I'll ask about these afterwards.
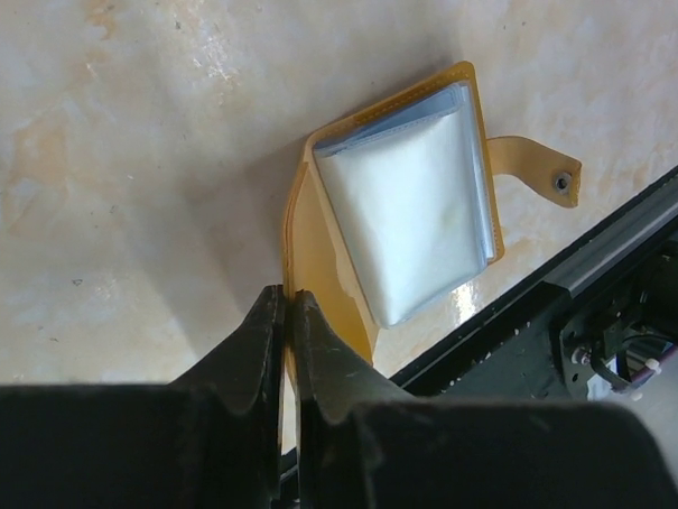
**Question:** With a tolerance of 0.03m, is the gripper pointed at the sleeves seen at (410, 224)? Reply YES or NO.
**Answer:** NO

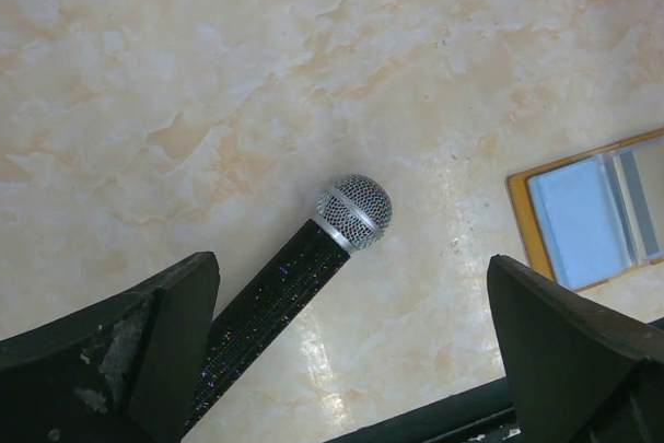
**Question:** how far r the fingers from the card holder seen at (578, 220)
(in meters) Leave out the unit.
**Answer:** 0.285

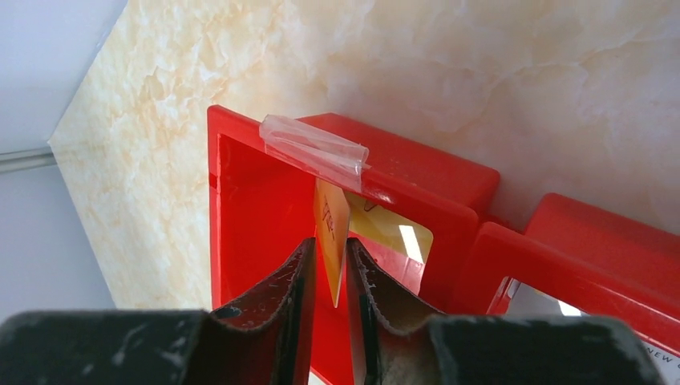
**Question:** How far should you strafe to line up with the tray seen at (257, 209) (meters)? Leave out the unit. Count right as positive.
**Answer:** -0.040

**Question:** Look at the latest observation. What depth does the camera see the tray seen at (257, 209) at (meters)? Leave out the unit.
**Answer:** 0.186

